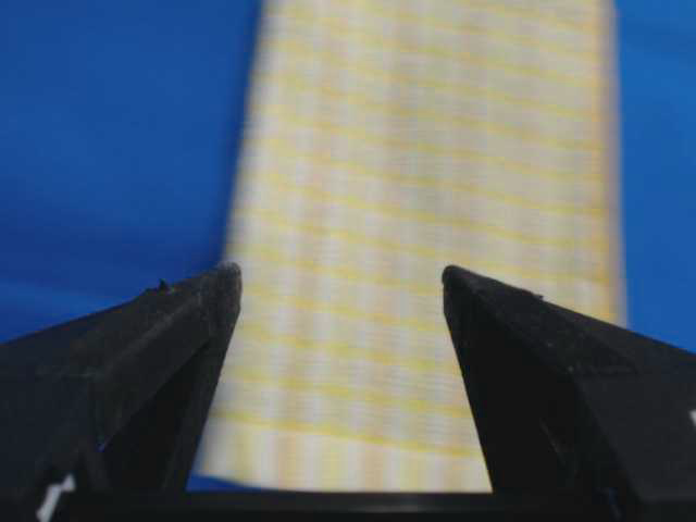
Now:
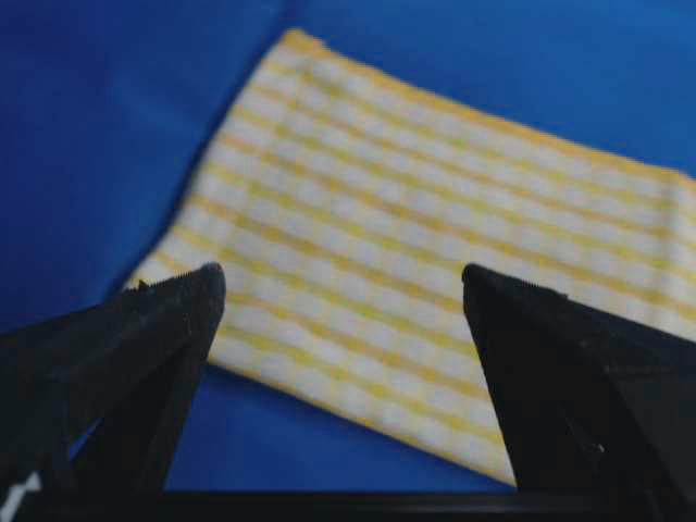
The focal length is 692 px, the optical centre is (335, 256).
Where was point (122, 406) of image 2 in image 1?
on the gripper
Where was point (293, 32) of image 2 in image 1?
out of view
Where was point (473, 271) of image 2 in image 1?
on the gripper
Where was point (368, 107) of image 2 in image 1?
out of view
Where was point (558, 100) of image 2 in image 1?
out of view
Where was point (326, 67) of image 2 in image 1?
out of view
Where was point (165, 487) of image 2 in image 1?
on the gripper
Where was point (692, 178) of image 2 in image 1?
out of view
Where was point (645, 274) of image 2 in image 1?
out of view
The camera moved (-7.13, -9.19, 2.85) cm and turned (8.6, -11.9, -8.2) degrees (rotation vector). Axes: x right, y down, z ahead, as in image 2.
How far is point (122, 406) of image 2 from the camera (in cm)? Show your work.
In image 1: it moves with the camera, so can't triangulate
Depth by eye ~ 13.4 cm
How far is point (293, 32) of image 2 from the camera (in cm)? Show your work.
In image 1: out of view, so can't triangulate
Depth by eye ~ 30.0 cm
